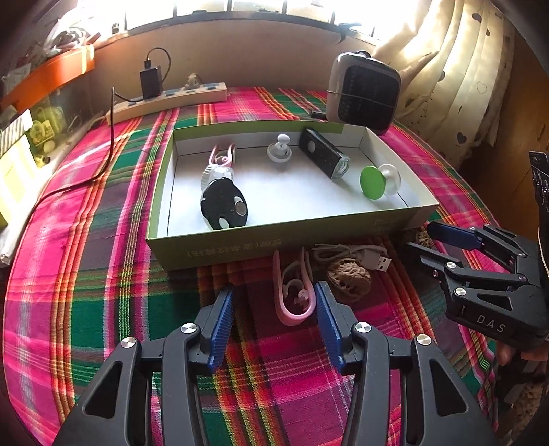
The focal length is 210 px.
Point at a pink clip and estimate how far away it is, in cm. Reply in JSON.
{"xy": [292, 302], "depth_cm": 12.5}
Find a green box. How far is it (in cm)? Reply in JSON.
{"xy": [273, 246], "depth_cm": 13.4}
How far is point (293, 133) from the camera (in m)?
0.225
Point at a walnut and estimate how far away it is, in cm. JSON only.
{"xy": [348, 280], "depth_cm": 11.5}
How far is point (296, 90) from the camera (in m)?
0.451
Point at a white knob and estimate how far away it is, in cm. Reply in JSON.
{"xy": [280, 151], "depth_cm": 20.2}
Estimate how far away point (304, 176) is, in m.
0.204
